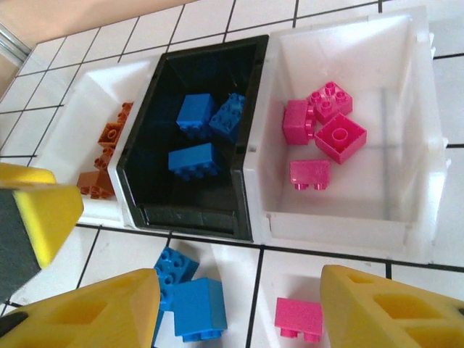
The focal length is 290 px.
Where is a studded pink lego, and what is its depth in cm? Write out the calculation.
Pixel: (342, 137)
Opposite edges: (326, 153), (356, 123)
Size in pixels = √((356 - 326)² + (153 - 123)²) = 42 px
Real size ≈ 3.5 cm
Depth = focal length · real size / size in pixels = 290 · 3.5 / 42 = 24.2 cm
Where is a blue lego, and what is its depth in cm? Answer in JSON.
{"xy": [200, 320], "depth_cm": 21.5}
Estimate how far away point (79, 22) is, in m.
0.578
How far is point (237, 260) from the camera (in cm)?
25.9
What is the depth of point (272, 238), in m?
0.219
